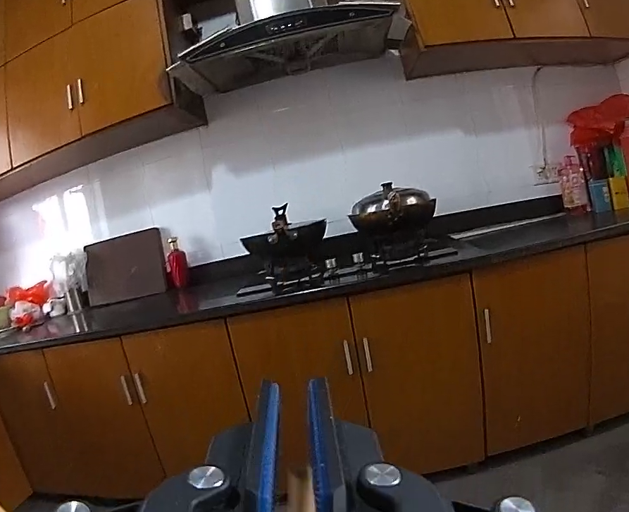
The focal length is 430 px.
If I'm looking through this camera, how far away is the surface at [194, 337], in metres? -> 1.331 m
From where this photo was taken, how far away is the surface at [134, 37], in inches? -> 57.2 in
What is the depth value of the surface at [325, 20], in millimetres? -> 1341 mm
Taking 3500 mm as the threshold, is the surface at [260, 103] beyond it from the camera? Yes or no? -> No
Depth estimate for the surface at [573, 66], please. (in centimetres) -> 169.0 cm
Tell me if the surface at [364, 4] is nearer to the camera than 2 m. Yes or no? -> Yes
